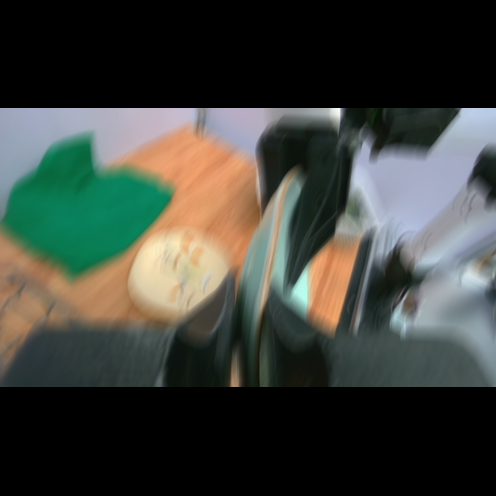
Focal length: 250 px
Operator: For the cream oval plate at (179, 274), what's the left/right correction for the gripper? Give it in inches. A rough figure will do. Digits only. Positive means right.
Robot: -6
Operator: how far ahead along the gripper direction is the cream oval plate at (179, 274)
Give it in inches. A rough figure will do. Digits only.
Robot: 8
